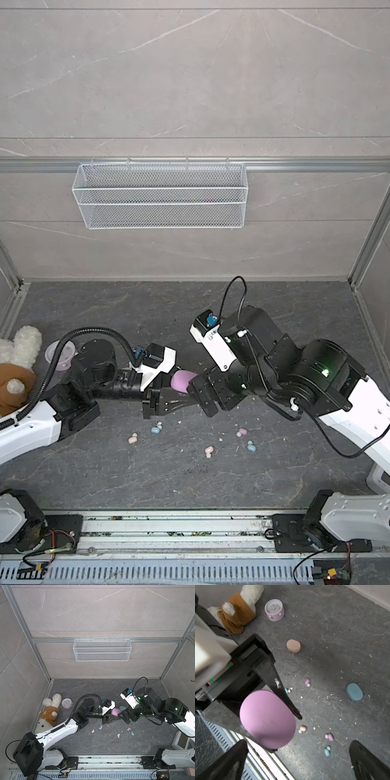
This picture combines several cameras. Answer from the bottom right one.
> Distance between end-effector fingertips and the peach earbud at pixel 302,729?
Approx. 30.3 cm.
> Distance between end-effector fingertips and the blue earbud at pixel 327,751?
Approx. 32.0 cm.
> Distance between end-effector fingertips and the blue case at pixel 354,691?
Approx. 34.4 cm.
